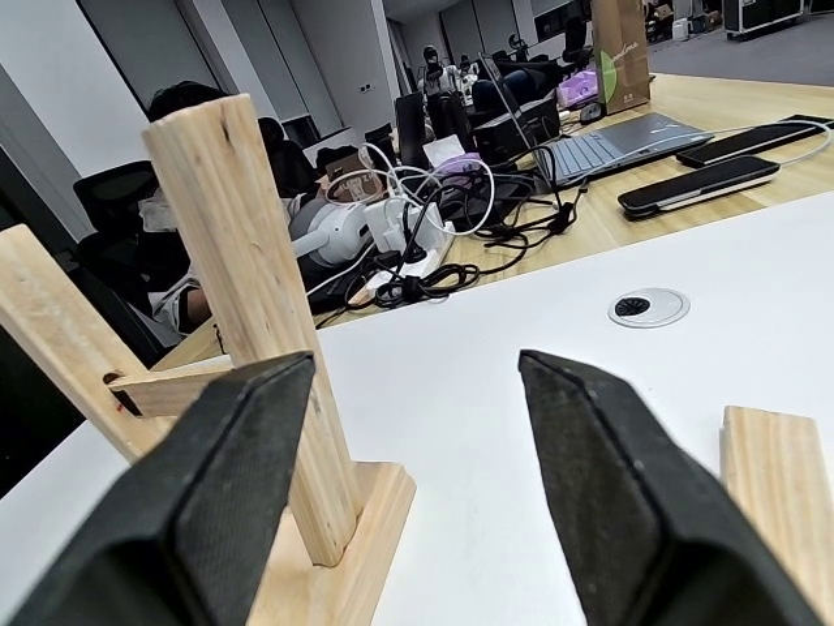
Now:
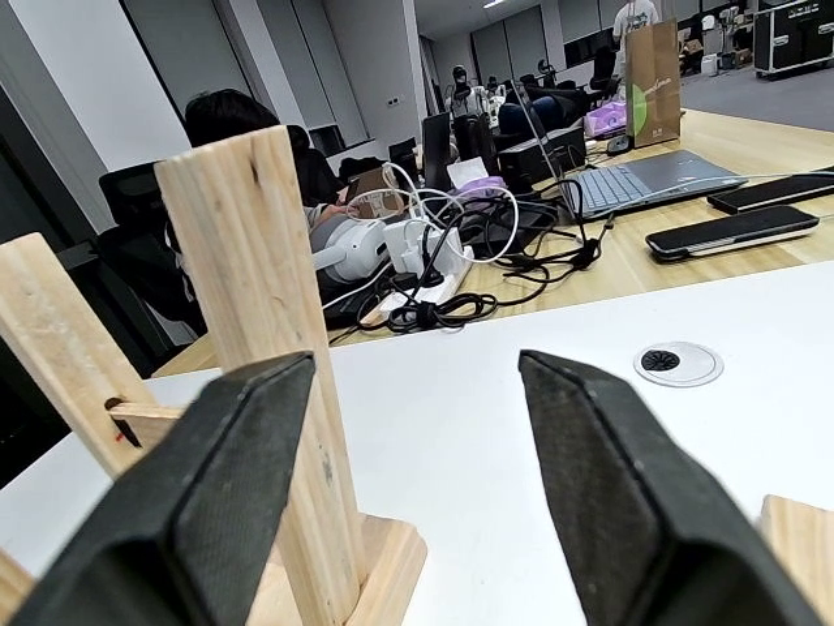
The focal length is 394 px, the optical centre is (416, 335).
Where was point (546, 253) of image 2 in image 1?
[524, 221]
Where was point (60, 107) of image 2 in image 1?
[27, 116]
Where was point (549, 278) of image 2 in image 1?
[528, 244]
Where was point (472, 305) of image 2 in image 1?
[455, 276]
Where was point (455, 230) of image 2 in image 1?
[434, 205]
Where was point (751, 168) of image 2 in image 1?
[718, 124]
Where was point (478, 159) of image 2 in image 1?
[454, 137]
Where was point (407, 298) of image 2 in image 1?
[392, 274]
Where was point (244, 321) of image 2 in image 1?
[227, 265]
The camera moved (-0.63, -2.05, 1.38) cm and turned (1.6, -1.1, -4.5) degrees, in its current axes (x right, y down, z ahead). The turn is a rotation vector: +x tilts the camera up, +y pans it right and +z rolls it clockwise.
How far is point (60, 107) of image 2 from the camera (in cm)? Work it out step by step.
Same point in image 1: (27, 116)
Lens distortion: small
Without the rotation = (27, 116) rotated by (-1.6, 1.1, 4.5) degrees = (65, 106)
Disparity in x = 65 − 60 = 5 px, too small to triangulate
Depth ≈ 131.7 cm
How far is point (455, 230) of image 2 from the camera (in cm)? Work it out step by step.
Same point in image 1: (434, 205)
Lens distortion: small
Without the rotation = (434, 205) rotated by (-1.6, 1.1, 4.5) degrees = (451, 219)
Disparity in y = 219 − 230 = -11 px
Pixels from centre = 219 − 335 = -116 px
Depth = (focal length × move down − pixels from centre × move ahead) / disparity = (394 × (-2.05) − (-116) × 1.38) / (-11) = (-807.7 − (-160.08)) / (-11) = -647.62 / (-11) = 58.9 cm
